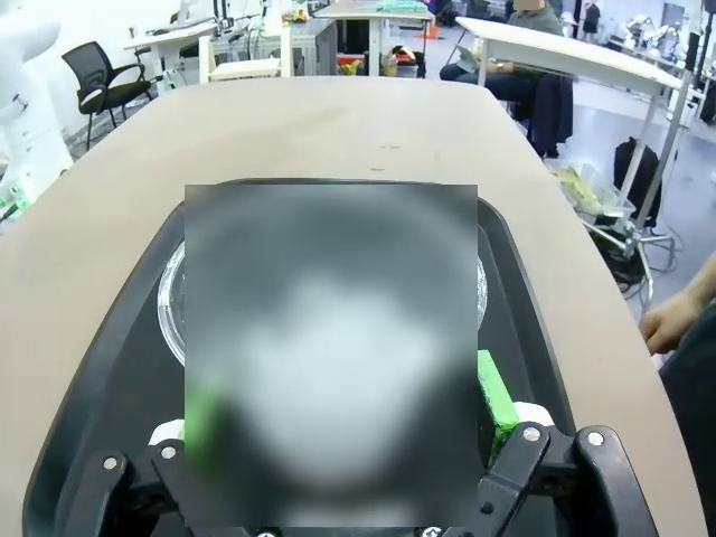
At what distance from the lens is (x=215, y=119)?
50.4 cm

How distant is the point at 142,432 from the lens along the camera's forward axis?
17.2 cm

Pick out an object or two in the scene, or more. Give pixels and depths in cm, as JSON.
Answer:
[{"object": "tray", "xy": [106, 370], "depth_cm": 20.1}]

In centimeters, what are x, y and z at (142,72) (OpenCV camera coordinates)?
(-148.2, -137.0, 220.4)

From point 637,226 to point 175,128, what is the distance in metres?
1.861

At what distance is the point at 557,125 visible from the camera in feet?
7.398

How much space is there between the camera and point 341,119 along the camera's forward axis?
49.4 cm

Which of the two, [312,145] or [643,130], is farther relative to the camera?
[643,130]

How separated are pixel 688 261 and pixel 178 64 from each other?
9.066 ft

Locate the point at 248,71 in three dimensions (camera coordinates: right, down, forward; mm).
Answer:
(-388, -696, 1221)

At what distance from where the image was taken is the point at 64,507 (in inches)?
5.14

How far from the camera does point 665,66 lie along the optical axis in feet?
13.228

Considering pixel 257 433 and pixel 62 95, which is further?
pixel 62 95

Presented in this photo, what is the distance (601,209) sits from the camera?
6.178 feet

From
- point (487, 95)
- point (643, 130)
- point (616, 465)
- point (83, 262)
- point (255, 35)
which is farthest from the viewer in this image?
point (643, 130)

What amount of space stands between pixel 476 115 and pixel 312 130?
231 millimetres

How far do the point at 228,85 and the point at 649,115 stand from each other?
2.088 metres

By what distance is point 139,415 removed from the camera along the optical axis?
7.08 inches
